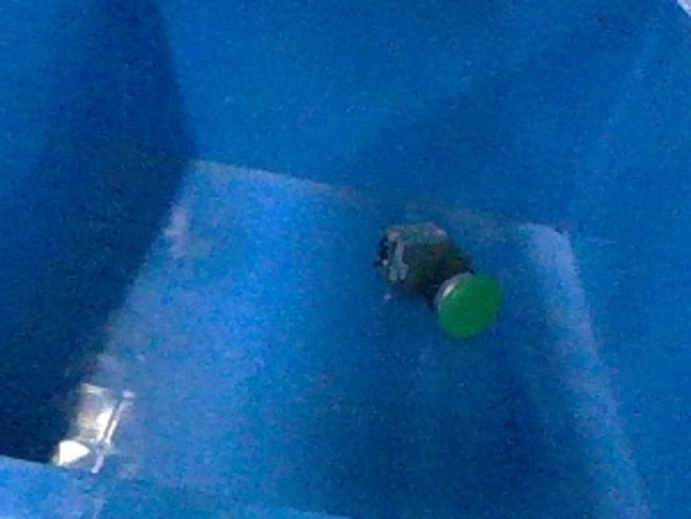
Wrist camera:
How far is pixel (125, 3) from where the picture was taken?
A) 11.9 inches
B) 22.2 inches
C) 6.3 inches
B)
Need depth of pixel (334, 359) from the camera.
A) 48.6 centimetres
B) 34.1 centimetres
A)
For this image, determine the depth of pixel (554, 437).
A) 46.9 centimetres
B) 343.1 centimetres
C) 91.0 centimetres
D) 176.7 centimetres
A)
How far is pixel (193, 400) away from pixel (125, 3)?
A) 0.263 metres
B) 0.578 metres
A)
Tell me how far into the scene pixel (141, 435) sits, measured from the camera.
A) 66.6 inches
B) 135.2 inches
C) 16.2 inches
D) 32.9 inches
C)
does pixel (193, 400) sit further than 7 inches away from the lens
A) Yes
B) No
A)
